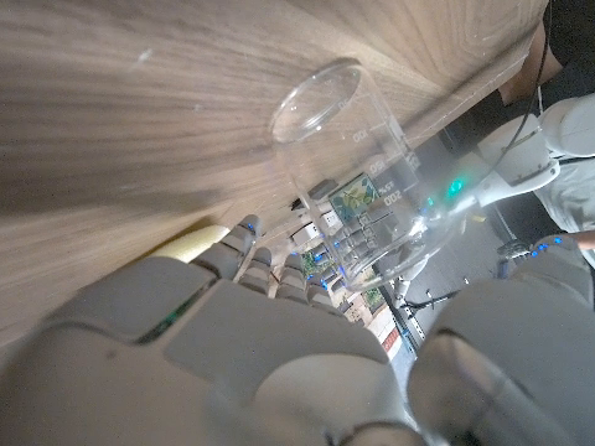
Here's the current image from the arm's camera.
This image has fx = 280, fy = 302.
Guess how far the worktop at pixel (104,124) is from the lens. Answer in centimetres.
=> 9.2 cm
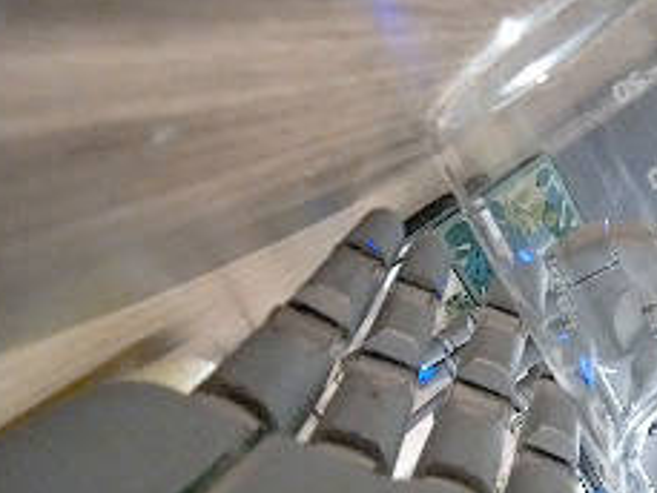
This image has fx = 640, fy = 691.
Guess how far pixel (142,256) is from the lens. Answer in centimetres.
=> 11.8 cm
